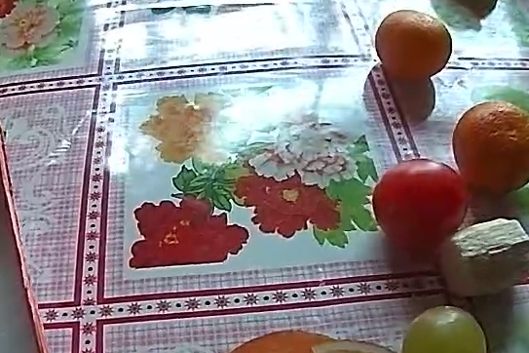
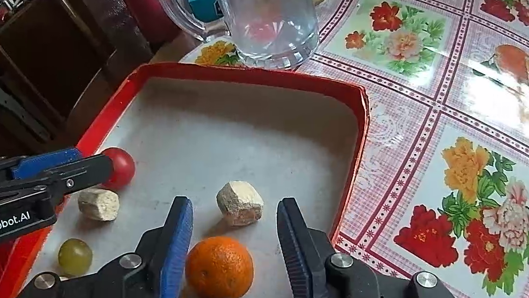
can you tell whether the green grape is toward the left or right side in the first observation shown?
right
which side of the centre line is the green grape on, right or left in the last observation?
left
